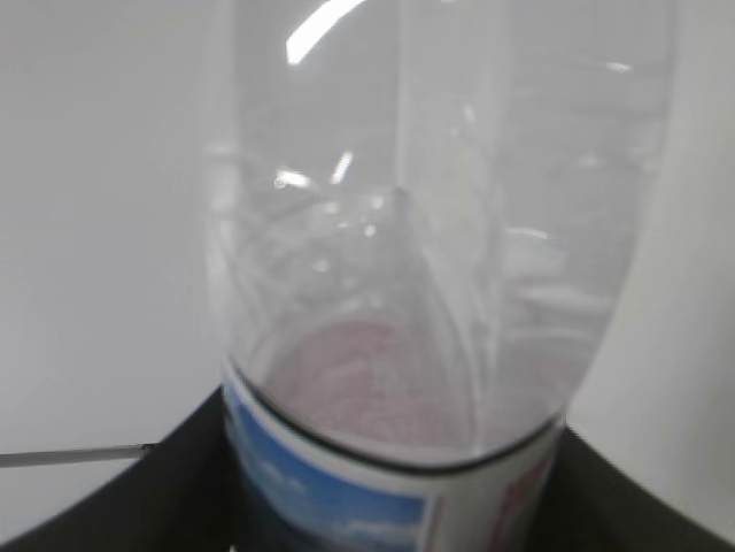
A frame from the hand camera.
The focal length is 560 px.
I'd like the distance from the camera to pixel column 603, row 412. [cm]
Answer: Measured from the camera, pixel column 603, row 412 is 31 cm away.
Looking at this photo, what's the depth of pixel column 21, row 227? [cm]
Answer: In camera coordinates, pixel column 21, row 227 has a depth of 31 cm.
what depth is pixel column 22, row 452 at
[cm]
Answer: The camera is separated from pixel column 22, row 452 by 35 cm.
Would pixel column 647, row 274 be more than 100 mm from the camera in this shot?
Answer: Yes
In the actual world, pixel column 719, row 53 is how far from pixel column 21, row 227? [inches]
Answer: The distance from pixel column 719, row 53 to pixel column 21, row 227 is 13 in.
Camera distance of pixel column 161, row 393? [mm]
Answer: The estimated depth of pixel column 161, row 393 from the camera is 348 mm.
